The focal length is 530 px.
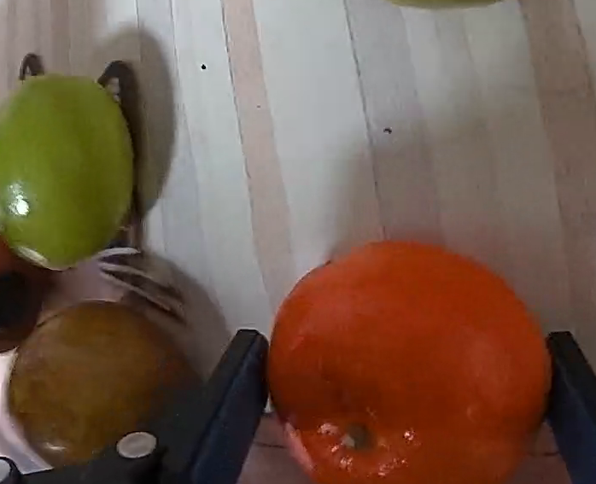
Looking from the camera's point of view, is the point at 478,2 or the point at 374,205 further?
the point at 374,205

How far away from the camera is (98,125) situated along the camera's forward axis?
0.531 feet

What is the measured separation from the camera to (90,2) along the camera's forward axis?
0.659ft

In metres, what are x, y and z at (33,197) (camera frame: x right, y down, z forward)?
(-0.089, -0.013, 0.160)

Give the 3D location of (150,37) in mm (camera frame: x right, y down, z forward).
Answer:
(-58, -75, 184)

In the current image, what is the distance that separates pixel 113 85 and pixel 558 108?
0.542 feet

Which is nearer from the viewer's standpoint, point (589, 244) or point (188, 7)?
point (589, 244)

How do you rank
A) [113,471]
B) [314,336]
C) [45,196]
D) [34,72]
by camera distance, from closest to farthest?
[113,471] → [314,336] → [45,196] → [34,72]

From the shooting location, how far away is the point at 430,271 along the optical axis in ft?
0.348

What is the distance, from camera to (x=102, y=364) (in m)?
0.167

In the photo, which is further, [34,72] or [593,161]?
[34,72]

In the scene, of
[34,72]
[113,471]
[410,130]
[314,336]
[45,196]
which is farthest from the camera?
[34,72]

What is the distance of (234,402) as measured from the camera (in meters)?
0.100

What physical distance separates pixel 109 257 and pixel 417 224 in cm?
13.7

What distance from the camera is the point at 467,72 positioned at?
128 millimetres

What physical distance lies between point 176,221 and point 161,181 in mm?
16

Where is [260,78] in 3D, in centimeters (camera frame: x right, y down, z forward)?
(-1.3, -5.1, 16.1)

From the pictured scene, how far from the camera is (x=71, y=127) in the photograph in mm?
158

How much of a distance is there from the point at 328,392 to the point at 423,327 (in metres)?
0.023

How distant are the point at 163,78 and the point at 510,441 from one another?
162 mm

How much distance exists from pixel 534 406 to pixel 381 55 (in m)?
0.100

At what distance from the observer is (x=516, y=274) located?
0.132 meters

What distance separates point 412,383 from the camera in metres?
0.095
